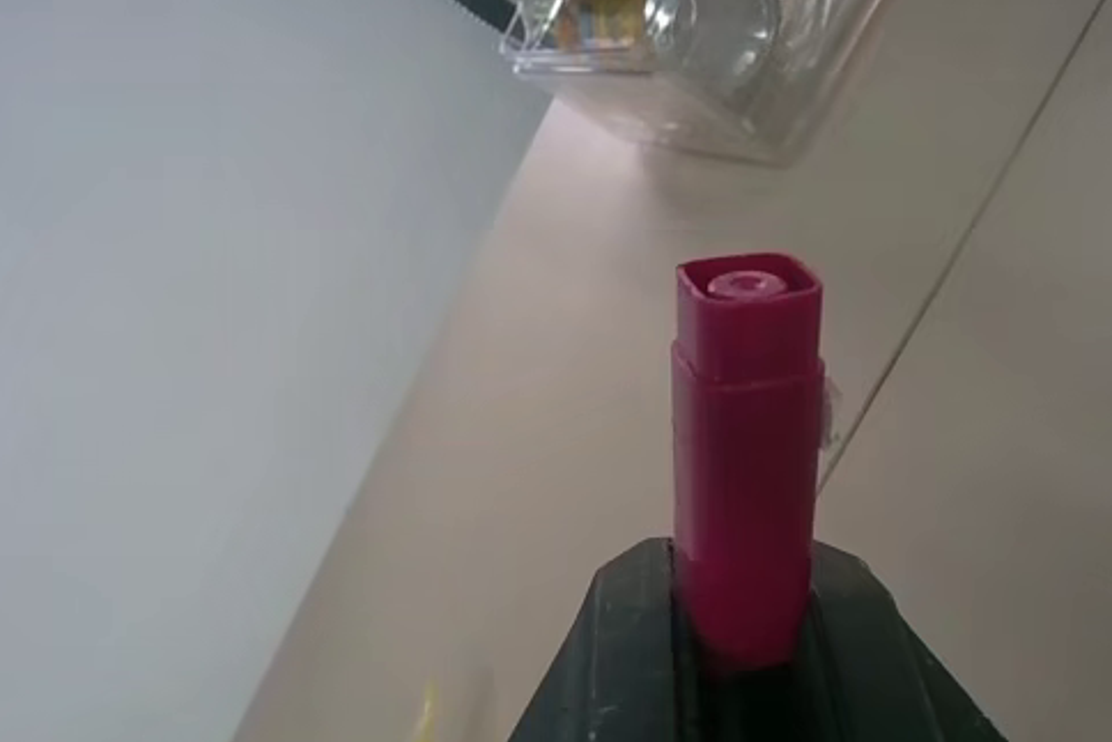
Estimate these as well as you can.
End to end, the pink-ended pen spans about 33 mm.
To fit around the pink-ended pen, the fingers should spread 11 mm.
